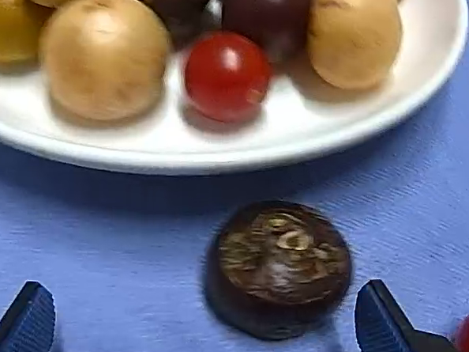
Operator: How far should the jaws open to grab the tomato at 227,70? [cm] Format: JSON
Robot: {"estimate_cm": 2.8}
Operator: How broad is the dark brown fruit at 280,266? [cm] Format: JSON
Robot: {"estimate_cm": 3.9}
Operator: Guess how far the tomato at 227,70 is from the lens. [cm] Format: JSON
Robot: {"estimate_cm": 15.4}
